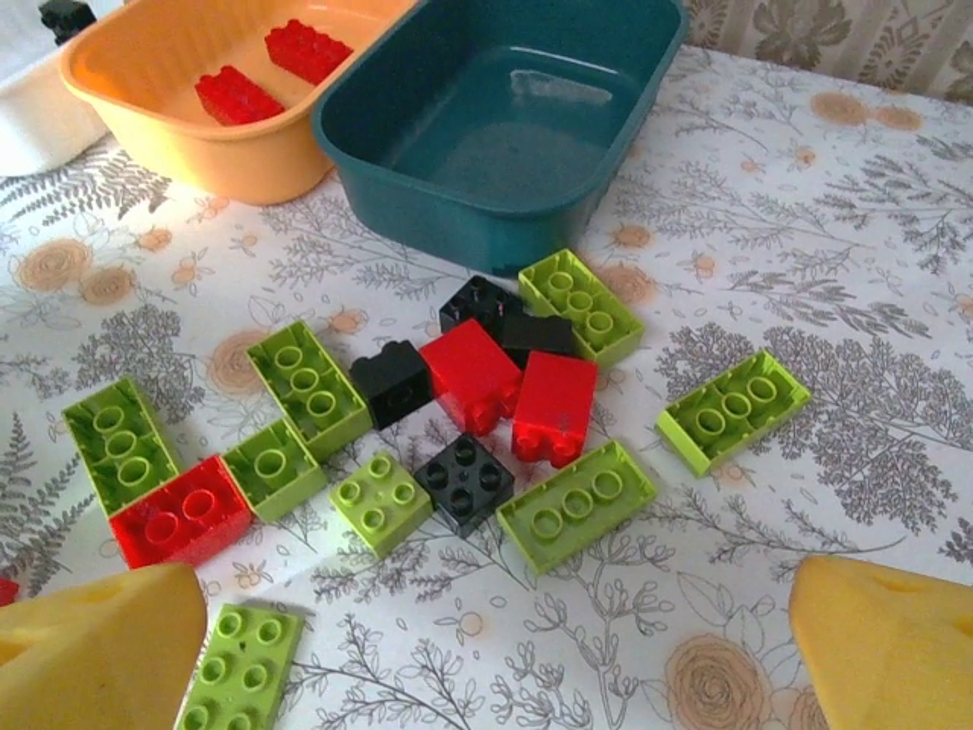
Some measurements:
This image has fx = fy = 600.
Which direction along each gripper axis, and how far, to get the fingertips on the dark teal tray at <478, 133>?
Left by 0.7 cm, up by 4.4 cm, forward by 36.6 cm.
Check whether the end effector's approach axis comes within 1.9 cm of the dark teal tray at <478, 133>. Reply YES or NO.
NO.
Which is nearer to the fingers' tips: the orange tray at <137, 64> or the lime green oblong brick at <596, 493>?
The lime green oblong brick.
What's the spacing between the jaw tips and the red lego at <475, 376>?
Approximately 17.6 cm.
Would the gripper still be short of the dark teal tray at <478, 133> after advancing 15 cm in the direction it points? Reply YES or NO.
YES.
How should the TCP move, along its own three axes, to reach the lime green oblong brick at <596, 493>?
Right by 4.5 cm, down by 8.6 cm, forward by 13.8 cm.
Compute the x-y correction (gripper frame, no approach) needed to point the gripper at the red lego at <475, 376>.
Left by 0.7 cm, down by 4.6 cm.
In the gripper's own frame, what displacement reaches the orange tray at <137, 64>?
Left by 23.0 cm, up by 8.7 cm, forward by 36.3 cm.
